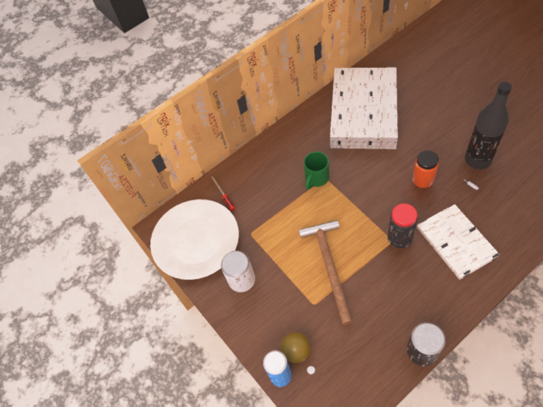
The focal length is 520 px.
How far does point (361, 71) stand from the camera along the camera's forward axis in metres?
1.690

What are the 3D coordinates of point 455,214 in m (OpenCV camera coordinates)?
(0.502, 0.031, 1.434)

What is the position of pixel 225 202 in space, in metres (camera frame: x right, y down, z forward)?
(-0.137, -0.003, 1.547)

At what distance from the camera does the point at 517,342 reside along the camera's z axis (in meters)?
2.054

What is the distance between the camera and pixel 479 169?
151.6 centimetres

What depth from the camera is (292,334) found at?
4.160 ft

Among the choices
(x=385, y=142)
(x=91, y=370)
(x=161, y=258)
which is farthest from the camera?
(x=91, y=370)

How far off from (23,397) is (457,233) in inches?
72.88

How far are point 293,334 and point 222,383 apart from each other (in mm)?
966

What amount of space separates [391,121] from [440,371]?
1050 millimetres

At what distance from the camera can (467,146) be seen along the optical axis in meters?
1.506

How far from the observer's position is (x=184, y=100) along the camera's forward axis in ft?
4.749

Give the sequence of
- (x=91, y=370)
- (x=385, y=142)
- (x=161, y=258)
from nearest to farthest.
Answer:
1. (x=161, y=258)
2. (x=385, y=142)
3. (x=91, y=370)

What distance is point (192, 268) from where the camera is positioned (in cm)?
145.0

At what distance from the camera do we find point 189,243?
4.909 ft

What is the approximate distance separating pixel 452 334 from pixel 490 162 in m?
0.522

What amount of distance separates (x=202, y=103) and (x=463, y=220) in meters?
0.797

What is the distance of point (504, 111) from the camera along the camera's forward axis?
1.335 metres

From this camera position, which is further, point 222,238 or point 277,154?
point 277,154

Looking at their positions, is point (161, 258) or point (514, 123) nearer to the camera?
point (161, 258)

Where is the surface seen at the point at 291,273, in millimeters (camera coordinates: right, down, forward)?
(54, 189, 1413)

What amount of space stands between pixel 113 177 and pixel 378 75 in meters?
0.875
